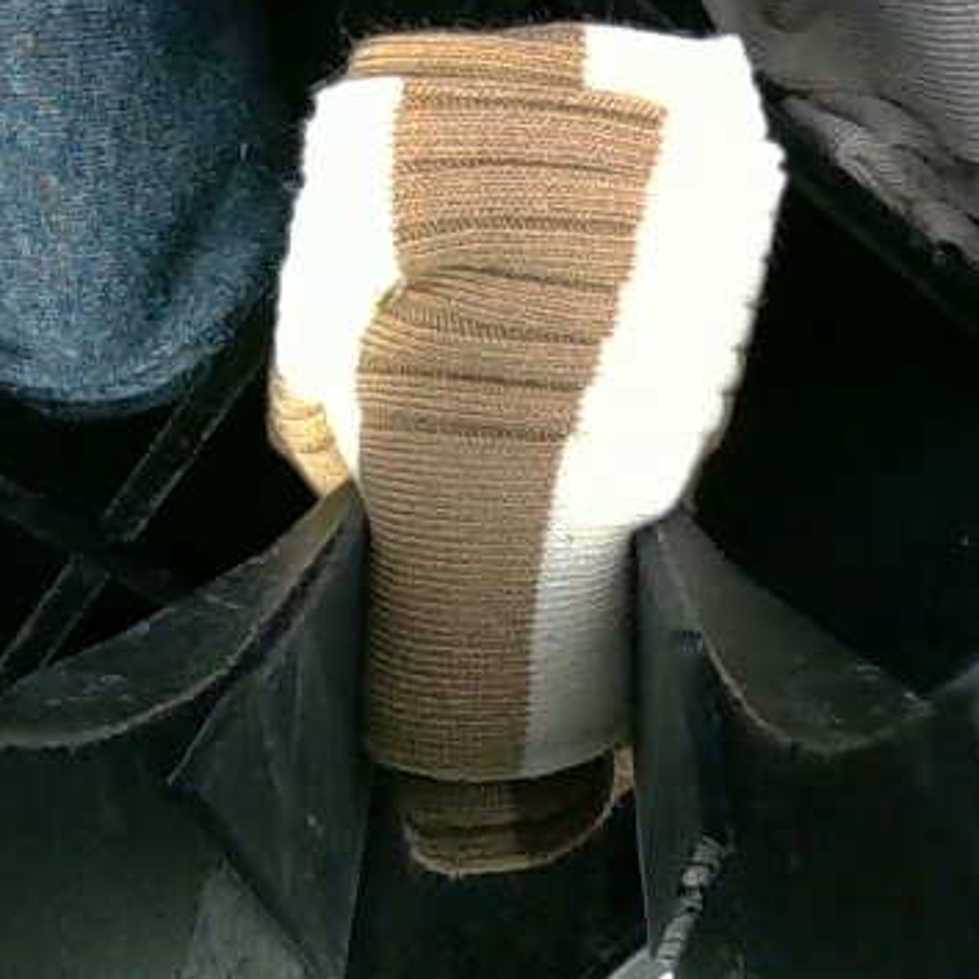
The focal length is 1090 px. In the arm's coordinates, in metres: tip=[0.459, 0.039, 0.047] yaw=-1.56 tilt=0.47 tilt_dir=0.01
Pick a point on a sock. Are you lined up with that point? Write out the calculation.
Sock: pixel (62, 200)
Where the gripper would land: (509, 494)
Error right in the image ≈ -0.050 m
Error up in the image ≈ 0.044 m
Image right, in the arm's axes = (cos(yaw), sin(yaw)) = (cos(-1.56), sin(-1.56)) = (0.011, -1.000)
Image up, in the arm's axes = (-sin(yaw), cos(yaw)) = (1.000, 0.011)
Move = error right × image right + error up × image up = -0.050 × (0.011, -1.000) + 0.044 × (1.000, 0.011) = (0.043, 0.050) m
Goal = tip + move = (0.459, 0.039) + (0.043, 0.050) = (0.502, 0.089) m
Distance to move = √(0.043² + 0.050²) = 0.066 m
Lined up (within 0.02 m)? 0.066 ≥ 0.02, so no
